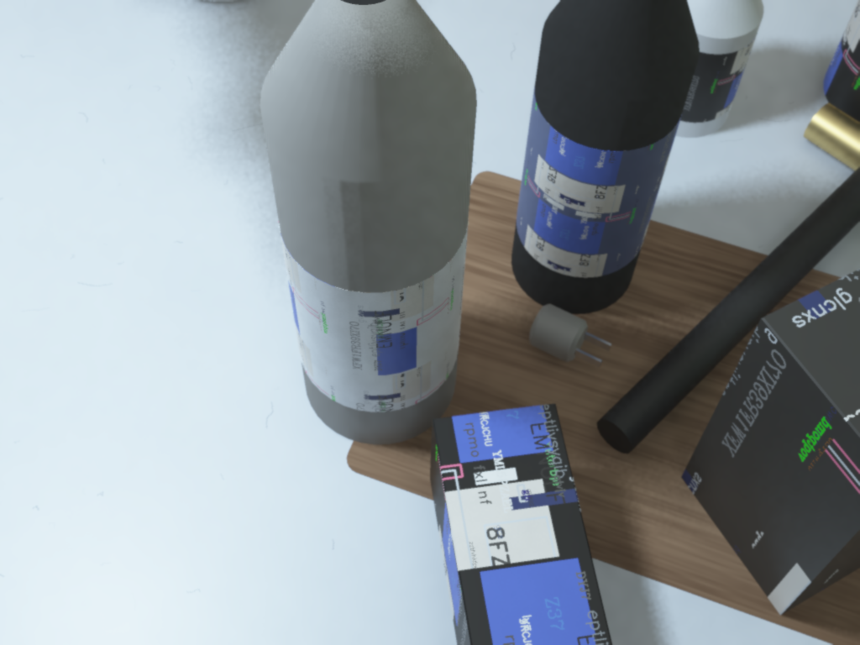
**Is the spot at (543, 531) nearer the camera than the plug at pixel (563, 335), or is it the reverse?**
The spot at (543, 531)

**Tell me the distance from the viewpoint to the spot at (362, 264). Report lengths in centimeters.**
48.0 cm

**The spot at (502, 398) or the spot at (502, 587): which one is farther away from the camera?**
The spot at (502, 398)

**quick check: the spot at (275, 143) or the spot at (247, 384) closer to cam?**
The spot at (275, 143)

**Tell me the distance from the viewpoint to the spot at (836, 508). Report lengths in centimeters.**
49.0 cm

